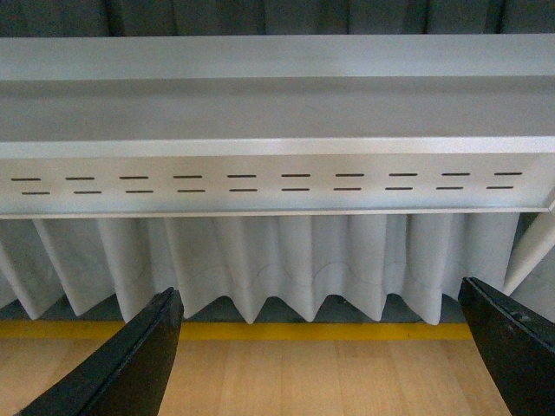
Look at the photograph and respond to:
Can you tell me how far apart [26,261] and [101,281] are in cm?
17.1

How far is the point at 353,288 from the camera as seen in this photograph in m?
0.737

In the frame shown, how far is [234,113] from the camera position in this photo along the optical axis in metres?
0.468

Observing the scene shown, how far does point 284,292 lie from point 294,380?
0.176 m

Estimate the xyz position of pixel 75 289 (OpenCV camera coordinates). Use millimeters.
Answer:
(-419, 159, 707)

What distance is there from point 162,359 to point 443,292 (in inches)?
30.83

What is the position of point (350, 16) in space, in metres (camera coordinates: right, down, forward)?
(0.108, -0.290, 0.508)

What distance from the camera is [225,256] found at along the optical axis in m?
0.694

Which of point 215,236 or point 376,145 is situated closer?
point 376,145

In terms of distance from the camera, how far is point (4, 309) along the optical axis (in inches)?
29.30

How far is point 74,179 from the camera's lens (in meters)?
0.600

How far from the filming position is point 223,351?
0.726 metres

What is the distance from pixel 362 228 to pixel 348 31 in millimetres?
354

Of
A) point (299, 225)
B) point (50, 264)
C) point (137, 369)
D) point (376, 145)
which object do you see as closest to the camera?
point (137, 369)

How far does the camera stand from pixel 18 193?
0.637m

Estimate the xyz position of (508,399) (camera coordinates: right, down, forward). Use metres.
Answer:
(0.055, 0.045, 0.082)

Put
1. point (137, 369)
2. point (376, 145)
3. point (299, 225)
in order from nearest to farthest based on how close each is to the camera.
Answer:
1. point (137, 369)
2. point (376, 145)
3. point (299, 225)

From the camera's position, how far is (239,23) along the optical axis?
513 millimetres

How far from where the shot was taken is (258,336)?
2.454 ft

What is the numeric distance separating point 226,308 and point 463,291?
2.388ft

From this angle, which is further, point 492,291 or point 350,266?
point 350,266

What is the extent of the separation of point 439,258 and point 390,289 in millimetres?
126

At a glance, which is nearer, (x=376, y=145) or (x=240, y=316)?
(x=376, y=145)
